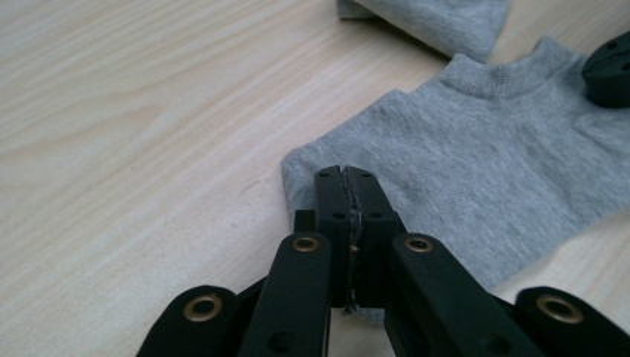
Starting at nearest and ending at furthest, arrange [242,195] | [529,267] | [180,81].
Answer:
1. [529,267]
2. [242,195]
3. [180,81]

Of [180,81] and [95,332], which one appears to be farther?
[180,81]

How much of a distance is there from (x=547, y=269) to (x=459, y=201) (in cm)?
3.1

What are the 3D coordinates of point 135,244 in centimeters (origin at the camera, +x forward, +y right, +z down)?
(11.3, -6.3, 2.3)

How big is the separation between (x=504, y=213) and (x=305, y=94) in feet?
0.300

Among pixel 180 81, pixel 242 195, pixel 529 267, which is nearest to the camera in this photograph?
pixel 529 267

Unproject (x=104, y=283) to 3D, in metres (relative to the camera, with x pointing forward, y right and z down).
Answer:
(0.106, -0.070, 0.035)

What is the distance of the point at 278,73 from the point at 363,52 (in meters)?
0.043

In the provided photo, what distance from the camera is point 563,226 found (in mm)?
95

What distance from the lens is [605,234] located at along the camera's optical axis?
0.103 metres

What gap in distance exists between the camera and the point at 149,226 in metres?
0.116

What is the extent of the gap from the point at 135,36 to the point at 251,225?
125mm

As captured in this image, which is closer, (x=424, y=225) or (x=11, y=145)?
(x=424, y=225)

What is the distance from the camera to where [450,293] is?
0.055 metres

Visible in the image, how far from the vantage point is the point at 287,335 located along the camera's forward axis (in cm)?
4.9

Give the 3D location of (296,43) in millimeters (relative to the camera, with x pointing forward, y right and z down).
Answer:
(161, -9, -67)

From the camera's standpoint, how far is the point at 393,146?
114mm

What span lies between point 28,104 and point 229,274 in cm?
12.6

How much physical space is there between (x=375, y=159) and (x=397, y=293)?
0.050 metres

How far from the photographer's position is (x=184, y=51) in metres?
0.160

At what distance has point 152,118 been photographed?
0.140m

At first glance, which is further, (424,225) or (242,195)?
(242,195)

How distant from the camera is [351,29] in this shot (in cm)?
16.5
